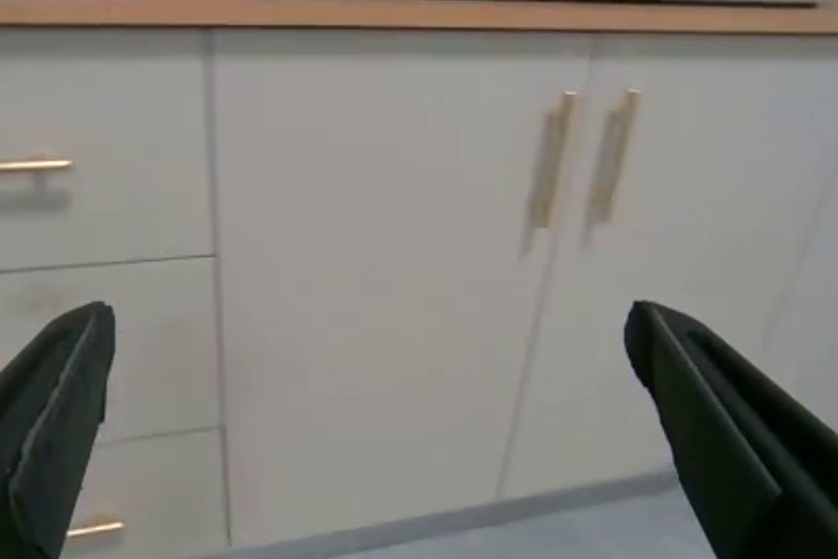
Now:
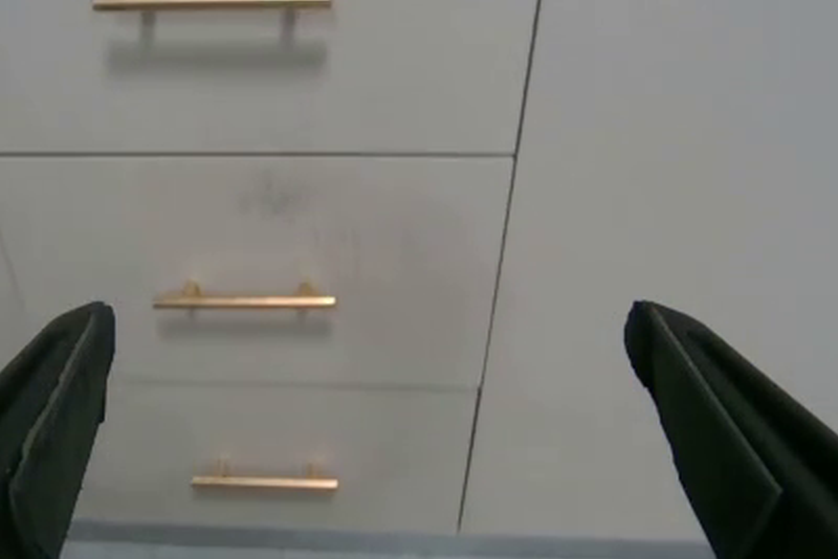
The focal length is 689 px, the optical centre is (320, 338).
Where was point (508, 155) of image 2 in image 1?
[210, 256]
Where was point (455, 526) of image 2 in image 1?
[226, 541]
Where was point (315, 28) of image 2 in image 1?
[60, 182]
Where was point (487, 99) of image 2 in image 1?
[187, 220]
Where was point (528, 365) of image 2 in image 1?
[256, 402]
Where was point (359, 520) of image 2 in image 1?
[147, 558]
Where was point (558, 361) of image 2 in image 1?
[276, 395]
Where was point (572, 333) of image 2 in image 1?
[281, 374]
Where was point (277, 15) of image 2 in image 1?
[30, 176]
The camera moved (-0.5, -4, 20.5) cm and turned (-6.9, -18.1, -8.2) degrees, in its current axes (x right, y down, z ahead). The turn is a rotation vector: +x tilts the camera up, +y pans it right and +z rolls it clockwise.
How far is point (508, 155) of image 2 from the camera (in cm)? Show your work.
Match in image 1: (210, 256)
Lens distortion: small
Corrected for the turn = (210, 256) rotated by (6.9, 18.1, 8.2) degrees = (448, 170)
Disparity in x = 448 - 508 = -60 px
Pixels from centre = 448 - 320 = 128 px
Depth = (focal length * move right - pixels from centre * move ahead) / disparity = (689 * (-0.5) - 128 * 20.5) / (-60) = (-344.5 - 2624) / (-60) = -2968.5 / (-60) = 49.5 cm
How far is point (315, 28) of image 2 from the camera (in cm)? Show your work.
Match in image 1: (60, 182)
Lens distortion: small
Corrected for the turn = (60, 182) rotated by (6.9, 18.1, 8.2) degrees = (313, 84)
Disparity in y = 84 - 28 = 56 px
Pixels from centre = 84 - 338 = -254 px
Depth = (focal length * move down - pixels from centre * move ahead) / disparity = (689 * (-4) - (-254) * 20.5) / 56 = (-2756 - (-5207)) / 56 = 2451 / 56 = 43.8 cm
